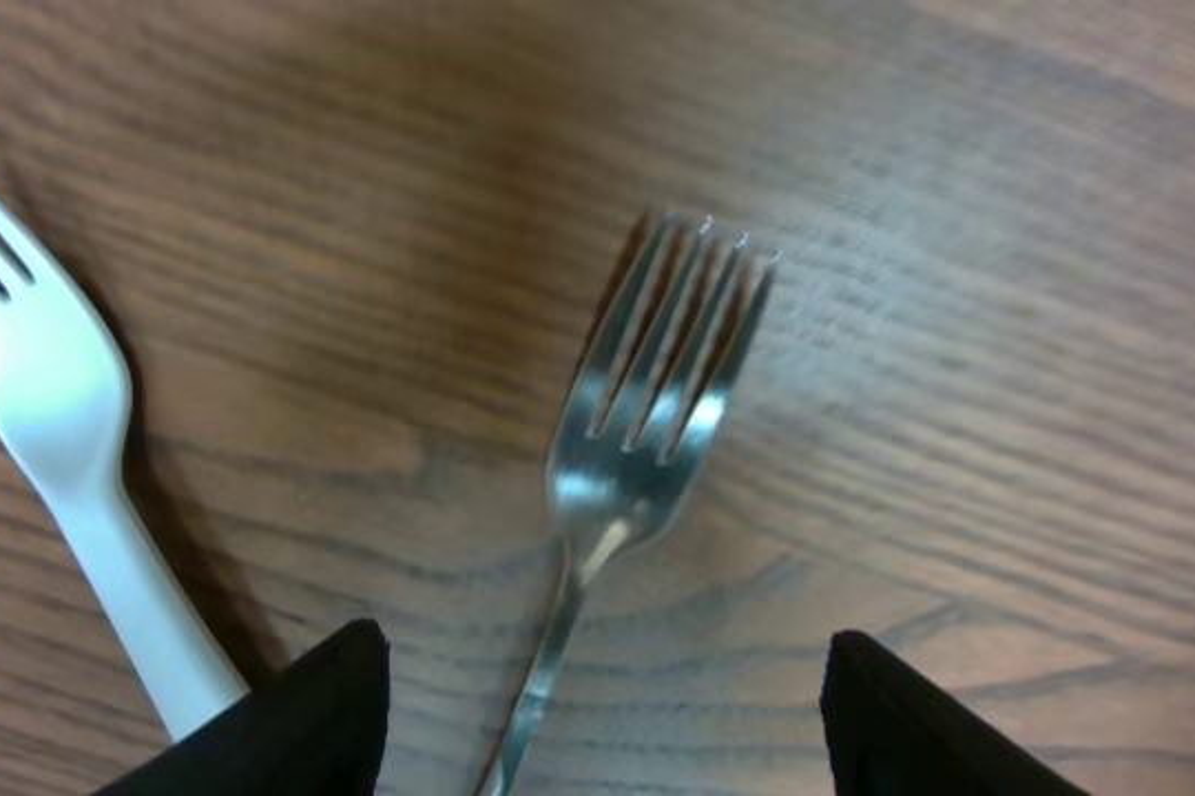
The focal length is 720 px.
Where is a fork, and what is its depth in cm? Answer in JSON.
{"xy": [12, 317], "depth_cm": 11.9}
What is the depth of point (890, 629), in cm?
12.9
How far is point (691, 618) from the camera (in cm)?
12.9
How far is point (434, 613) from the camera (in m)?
0.130
